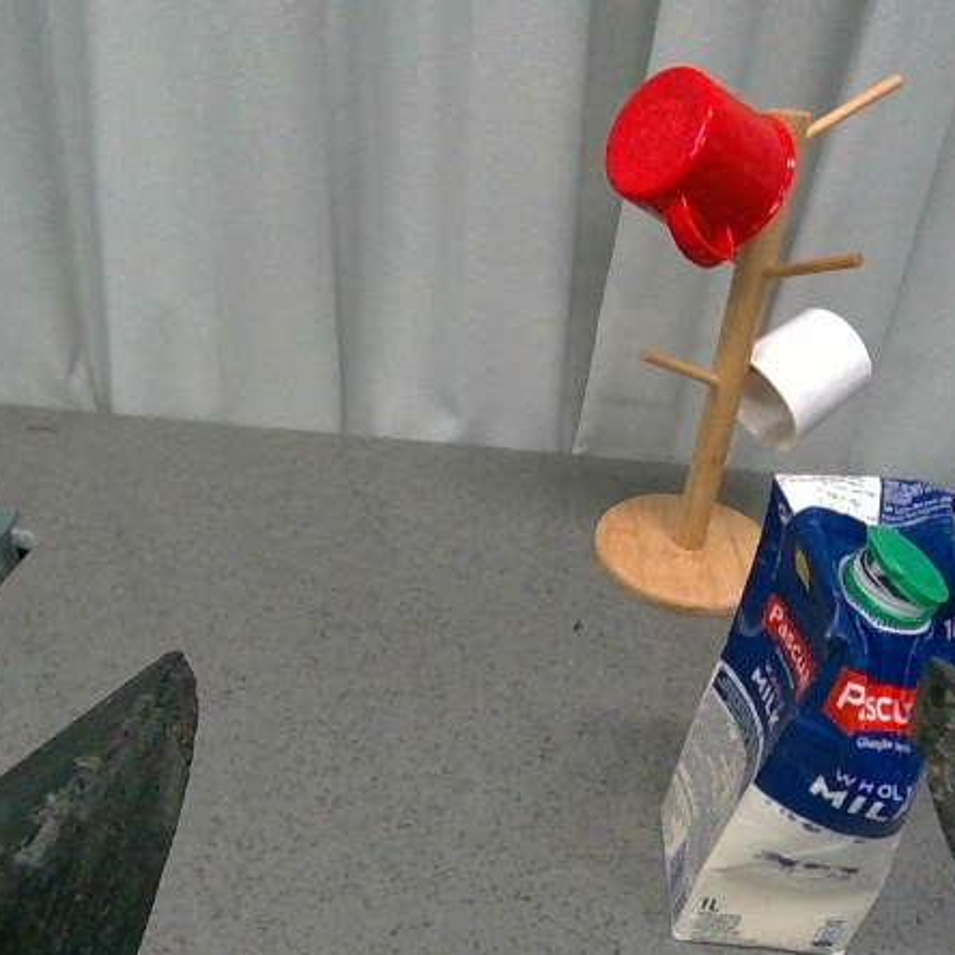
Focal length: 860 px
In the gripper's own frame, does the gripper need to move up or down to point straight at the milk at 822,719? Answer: down
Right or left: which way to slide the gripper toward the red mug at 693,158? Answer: right
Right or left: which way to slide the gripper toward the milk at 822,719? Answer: right
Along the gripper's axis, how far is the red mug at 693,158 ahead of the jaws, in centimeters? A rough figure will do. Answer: around 35 cm
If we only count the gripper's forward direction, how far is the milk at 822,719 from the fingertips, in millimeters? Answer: around 129 mm
